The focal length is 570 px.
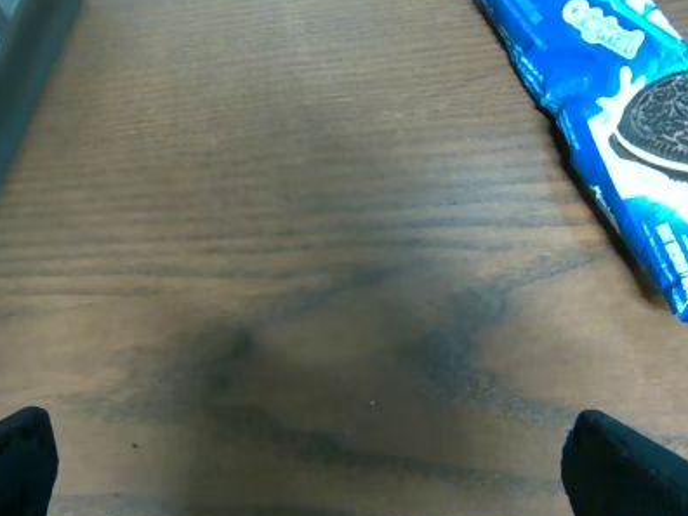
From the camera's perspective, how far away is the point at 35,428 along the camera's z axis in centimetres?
8.8

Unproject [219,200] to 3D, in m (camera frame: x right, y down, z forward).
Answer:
(-0.050, -0.023, 0.222)

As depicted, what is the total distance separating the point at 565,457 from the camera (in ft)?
0.326

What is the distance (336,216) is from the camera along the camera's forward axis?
0.712 ft

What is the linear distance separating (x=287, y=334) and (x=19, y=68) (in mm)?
172

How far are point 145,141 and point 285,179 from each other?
0.215 ft

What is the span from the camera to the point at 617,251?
0.675 ft

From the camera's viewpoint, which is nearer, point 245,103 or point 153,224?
point 153,224

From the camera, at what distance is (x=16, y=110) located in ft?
0.779

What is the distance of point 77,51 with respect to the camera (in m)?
0.258

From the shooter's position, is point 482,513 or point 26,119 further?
point 26,119

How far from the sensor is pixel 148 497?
0.183 m

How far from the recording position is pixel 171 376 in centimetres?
19.7

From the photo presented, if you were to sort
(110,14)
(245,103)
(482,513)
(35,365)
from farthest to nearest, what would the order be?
(110,14)
(245,103)
(35,365)
(482,513)

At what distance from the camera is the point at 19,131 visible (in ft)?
0.782

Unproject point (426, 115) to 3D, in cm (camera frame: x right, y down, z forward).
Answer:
(3.3, -5.8, 23.2)

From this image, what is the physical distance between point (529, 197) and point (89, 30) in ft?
0.711

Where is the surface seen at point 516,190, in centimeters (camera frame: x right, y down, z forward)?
(6.5, -2.6, 21.7)

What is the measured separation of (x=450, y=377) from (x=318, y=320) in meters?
0.049

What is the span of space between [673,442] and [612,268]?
0.058 metres

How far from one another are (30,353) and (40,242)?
0.046 m

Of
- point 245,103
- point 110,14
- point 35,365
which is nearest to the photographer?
point 35,365

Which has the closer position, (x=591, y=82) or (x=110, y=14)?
(x=591, y=82)
